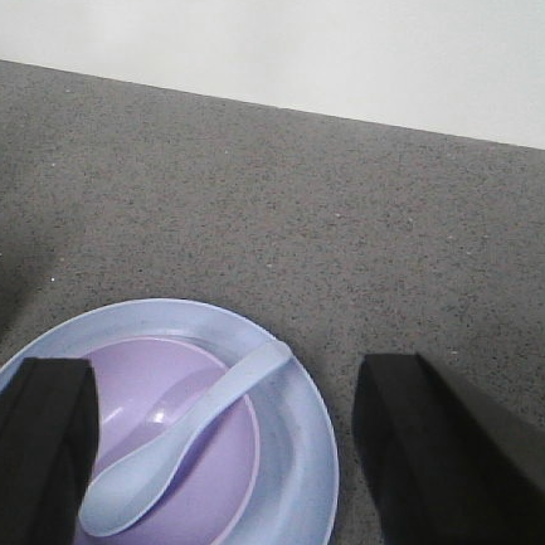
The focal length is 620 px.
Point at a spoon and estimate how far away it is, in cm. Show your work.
Position in the image: (129, 487)
Edge pixels: (85, 530), (275, 340)
Size in pixels = sqrt((275 - 85)^2 + (530 - 340)^2) = 269 px
Real size: about 14.9 cm
Distance = focal length * real size / size in pixels = 620 * 14.9 / 269 = 34.3 cm
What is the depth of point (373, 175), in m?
0.567
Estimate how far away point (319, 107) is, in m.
0.637
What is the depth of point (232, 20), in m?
0.607
